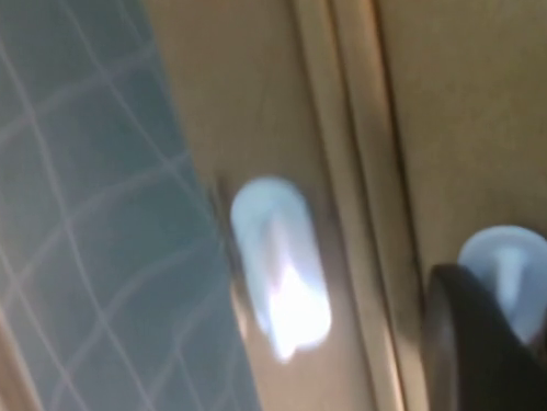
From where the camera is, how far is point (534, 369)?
0.080m

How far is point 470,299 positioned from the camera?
0.331 ft

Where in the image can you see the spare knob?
[280,264]

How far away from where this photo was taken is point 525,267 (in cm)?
11.0

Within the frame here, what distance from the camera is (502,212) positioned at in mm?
111

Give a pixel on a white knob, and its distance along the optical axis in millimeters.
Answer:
(509, 257), 110 millimeters

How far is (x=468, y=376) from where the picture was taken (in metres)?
0.077

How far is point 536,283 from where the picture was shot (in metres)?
0.110

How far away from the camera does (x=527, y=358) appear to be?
8.3cm
